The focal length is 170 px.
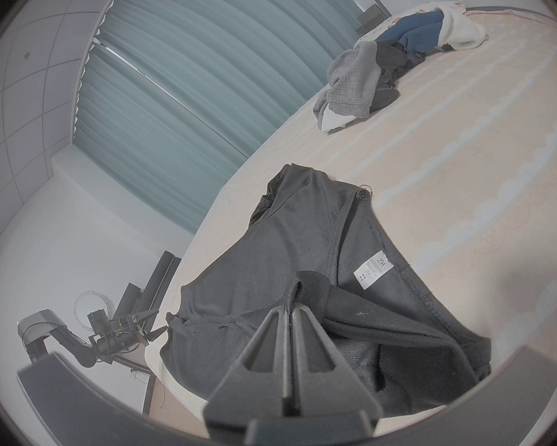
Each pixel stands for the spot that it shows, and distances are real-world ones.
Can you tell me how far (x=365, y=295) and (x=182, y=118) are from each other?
6.338 feet

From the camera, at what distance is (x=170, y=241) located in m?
2.194

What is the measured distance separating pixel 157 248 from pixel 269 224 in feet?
7.919

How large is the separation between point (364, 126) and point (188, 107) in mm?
1711

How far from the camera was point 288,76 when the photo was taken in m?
1.123

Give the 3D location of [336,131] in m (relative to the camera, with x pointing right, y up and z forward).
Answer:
(0.129, 0.204, 0.336)

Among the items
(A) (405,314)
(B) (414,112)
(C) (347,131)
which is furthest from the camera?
(C) (347,131)

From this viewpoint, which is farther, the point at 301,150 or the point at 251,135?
the point at 251,135

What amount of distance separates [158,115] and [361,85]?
1.940 m

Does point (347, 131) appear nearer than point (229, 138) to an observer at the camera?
Yes

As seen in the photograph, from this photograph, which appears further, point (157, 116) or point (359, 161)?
point (157, 116)

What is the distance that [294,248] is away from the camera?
0.221 metres

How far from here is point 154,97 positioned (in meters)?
1.183

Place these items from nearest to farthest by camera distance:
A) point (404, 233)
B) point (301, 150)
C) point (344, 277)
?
point (404, 233)
point (344, 277)
point (301, 150)

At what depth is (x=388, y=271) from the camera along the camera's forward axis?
0.381ft

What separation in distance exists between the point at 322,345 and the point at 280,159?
0.546 meters

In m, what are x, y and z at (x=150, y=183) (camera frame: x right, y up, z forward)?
(-1.665, 0.503, 1.869)

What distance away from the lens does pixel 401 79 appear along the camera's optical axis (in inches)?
9.80

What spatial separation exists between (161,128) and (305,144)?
5.904ft

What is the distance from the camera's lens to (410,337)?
6.9 cm

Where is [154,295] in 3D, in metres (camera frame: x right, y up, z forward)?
(-1.524, -0.891, 1.708)

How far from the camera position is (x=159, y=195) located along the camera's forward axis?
200.2cm

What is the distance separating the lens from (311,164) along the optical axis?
33.3 centimetres
